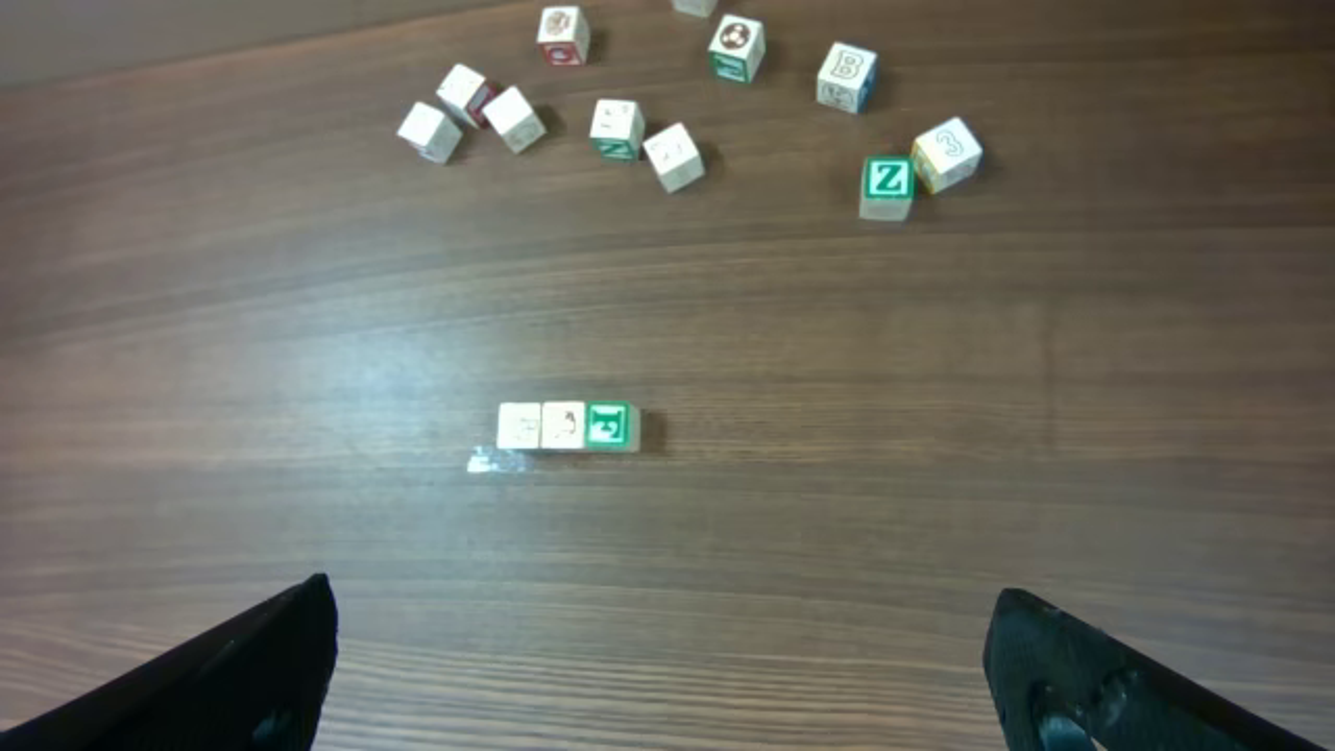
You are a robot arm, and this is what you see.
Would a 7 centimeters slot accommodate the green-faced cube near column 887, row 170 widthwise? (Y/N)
Y
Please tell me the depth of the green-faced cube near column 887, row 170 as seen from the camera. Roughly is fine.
43 centimeters
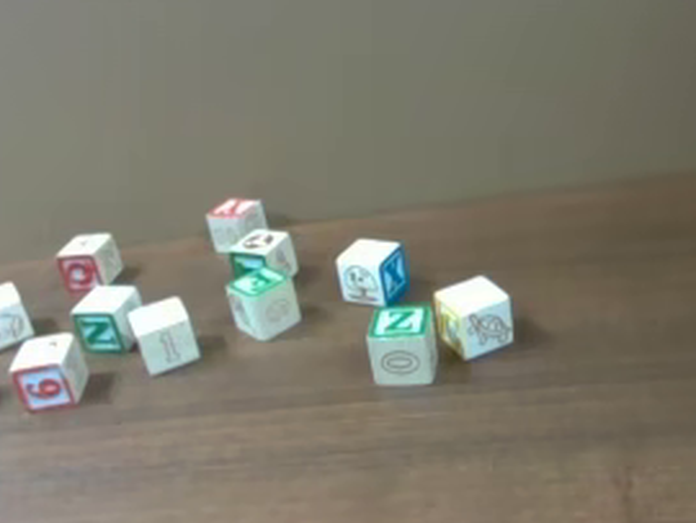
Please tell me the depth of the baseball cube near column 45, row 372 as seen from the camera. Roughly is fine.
45 centimeters
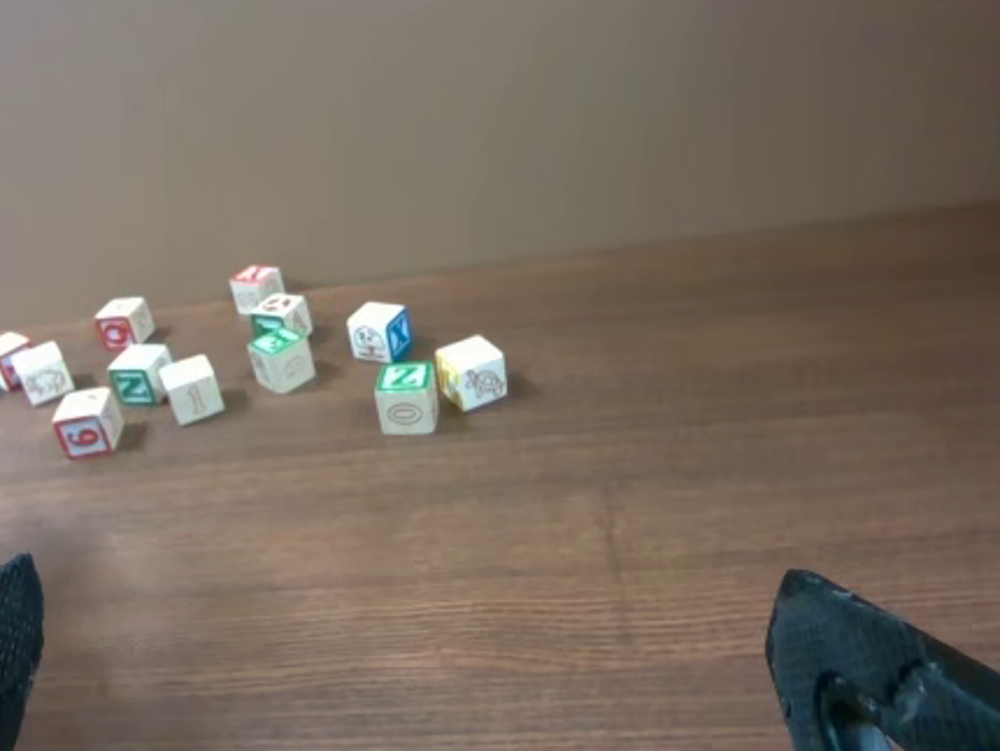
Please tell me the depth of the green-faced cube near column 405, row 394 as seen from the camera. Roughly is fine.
42 centimeters
